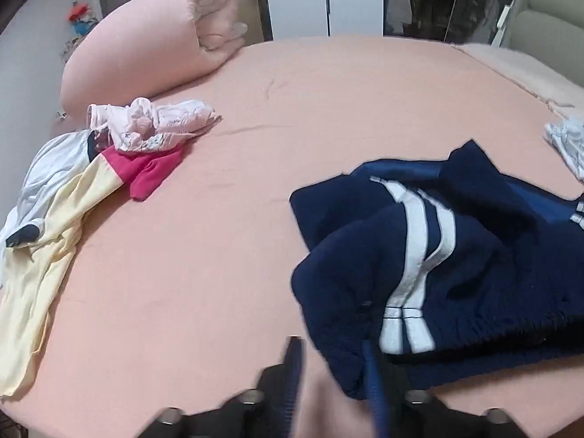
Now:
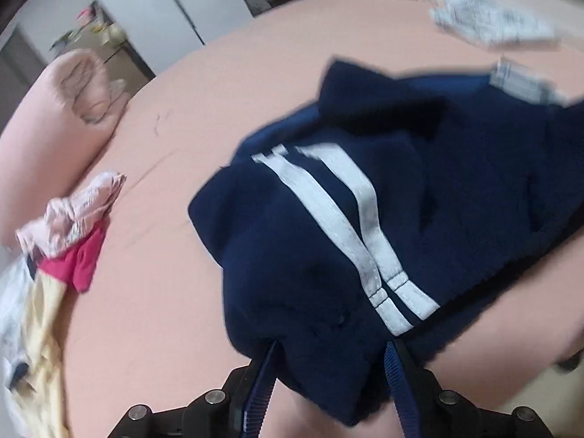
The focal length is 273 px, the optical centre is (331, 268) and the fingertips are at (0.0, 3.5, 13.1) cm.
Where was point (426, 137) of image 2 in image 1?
[504, 240]
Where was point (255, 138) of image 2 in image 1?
[377, 166]
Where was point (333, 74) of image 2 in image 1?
[463, 151]
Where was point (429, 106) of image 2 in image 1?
[521, 217]
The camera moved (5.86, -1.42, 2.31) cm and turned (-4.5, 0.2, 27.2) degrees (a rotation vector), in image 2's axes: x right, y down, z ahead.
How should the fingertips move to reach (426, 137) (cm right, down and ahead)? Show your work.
In image 1: (504, 240)
Lens distortion: too large to triangulate
Depth: about 16.3 cm
Right of the camera: about 6.5 cm
Down from the camera: about -8.9 cm
From the fingertips = (right, down, depth) - fingertips = (6.5, -8.9, 16.3) - (0.0, 3.5, 13.1) = (6.5, -12.4, 3.2) cm
Between the fingers? no
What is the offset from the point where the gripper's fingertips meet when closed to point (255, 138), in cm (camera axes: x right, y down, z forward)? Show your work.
In image 1: (377, 166)
Lens distortion: too large to triangulate
Depth: about 21.2 cm
Right of the camera: about -6.6 cm
Down from the camera: about -11.3 cm
From the fingertips = (right, down, depth) - fingertips = (-6.6, -11.3, 21.2) - (0.0, 3.5, 13.1) = (-6.6, -14.8, 8.1) cm
Between the fingers? no
